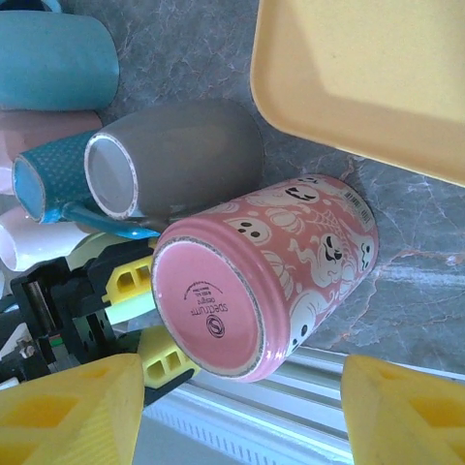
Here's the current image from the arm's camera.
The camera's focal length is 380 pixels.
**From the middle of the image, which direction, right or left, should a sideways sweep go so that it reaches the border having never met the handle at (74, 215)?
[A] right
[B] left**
A

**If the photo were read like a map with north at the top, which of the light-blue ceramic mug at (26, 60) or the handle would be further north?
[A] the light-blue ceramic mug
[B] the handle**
A

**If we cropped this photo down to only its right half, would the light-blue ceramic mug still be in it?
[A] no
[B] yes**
A

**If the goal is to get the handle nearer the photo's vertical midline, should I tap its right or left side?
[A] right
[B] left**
B

